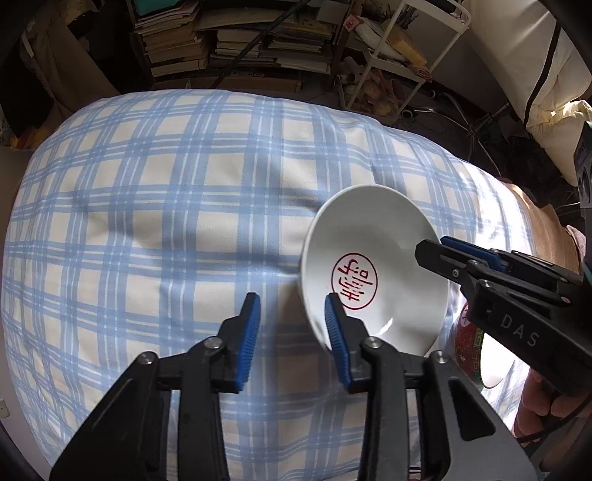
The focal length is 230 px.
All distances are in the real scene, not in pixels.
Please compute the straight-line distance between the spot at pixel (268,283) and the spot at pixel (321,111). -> 0.180 m
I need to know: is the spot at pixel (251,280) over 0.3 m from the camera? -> no
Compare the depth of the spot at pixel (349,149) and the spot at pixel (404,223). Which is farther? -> the spot at pixel (349,149)
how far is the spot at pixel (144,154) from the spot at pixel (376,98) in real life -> 0.769 m
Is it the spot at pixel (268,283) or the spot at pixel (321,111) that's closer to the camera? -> the spot at pixel (268,283)
